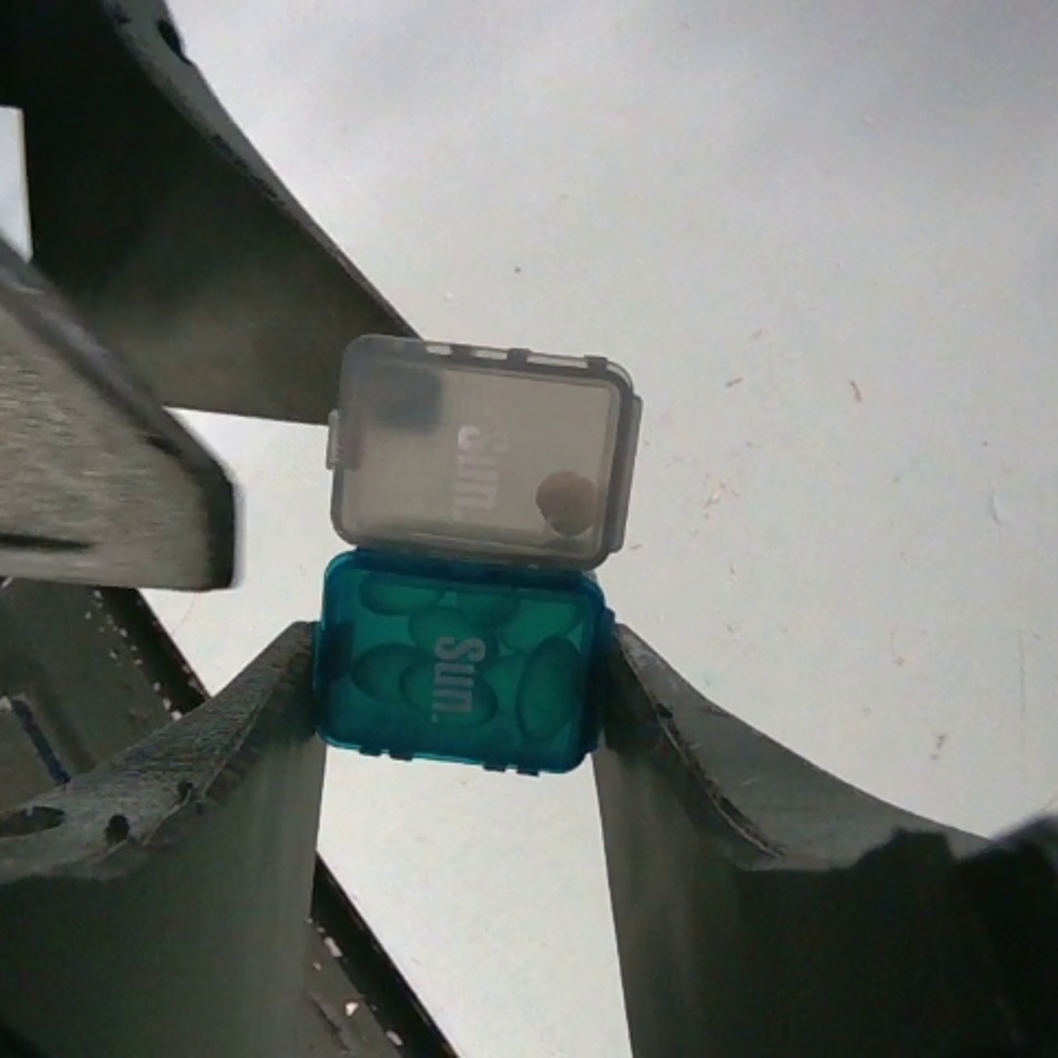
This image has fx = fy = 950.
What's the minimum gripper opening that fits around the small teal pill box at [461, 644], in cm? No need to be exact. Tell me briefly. The small teal pill box at [461, 644] has a width of 3 centimetres.
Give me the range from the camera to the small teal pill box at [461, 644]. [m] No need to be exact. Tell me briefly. The distance from the camera to the small teal pill box at [461, 644] is 0.13 metres.
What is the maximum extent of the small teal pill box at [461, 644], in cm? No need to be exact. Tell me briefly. The longest side of the small teal pill box at [461, 644] is approximately 4 centimetres.
